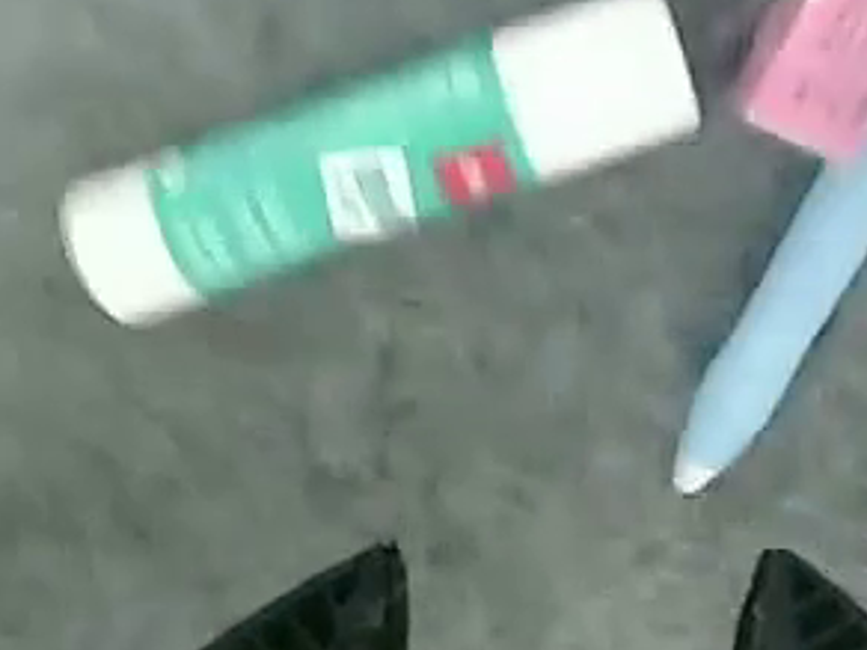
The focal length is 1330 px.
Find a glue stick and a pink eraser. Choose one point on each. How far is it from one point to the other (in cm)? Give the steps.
Glue stick: at (562, 93), depth ≈ 16.4 cm
Pink eraser: at (844, 34), depth ≈ 16.5 cm
Difference in the image plane ≈ 3.6 cm
Depth difference = 16.5 − 16.4 = 0.1 cm
Total distance = √(difference in the image plane² + depth difference²) = √(3.6² + 0.1²) = 3.6 cm
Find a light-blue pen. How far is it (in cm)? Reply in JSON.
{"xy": [853, 203], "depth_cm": 18.0}
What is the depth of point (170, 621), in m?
0.215
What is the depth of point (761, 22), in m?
0.178
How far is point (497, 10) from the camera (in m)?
0.177
